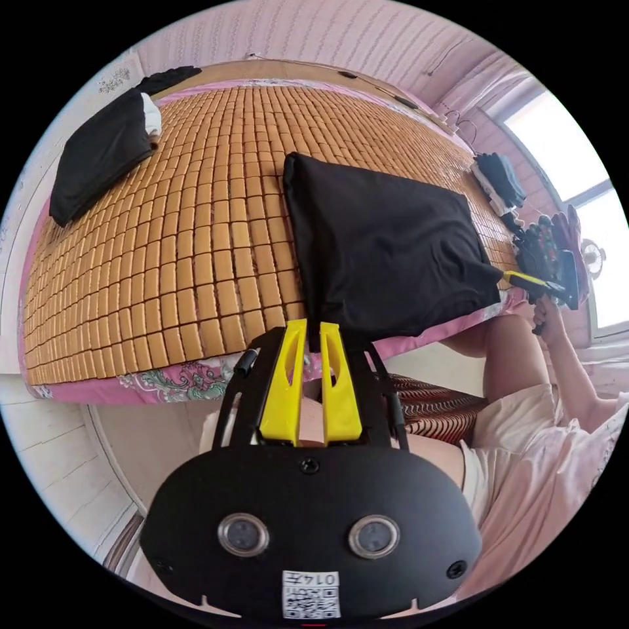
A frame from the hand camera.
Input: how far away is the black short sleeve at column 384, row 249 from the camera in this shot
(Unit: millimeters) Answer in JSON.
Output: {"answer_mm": 236}
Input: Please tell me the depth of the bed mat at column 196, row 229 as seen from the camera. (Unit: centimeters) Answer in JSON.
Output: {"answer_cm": 18}
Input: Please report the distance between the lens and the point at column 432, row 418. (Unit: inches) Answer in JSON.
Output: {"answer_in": 11}
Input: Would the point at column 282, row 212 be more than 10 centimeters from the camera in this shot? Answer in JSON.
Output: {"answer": true}
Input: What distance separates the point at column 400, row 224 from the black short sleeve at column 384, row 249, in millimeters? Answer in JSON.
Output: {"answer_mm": 70}
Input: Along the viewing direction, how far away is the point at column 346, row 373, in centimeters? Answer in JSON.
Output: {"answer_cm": 8}
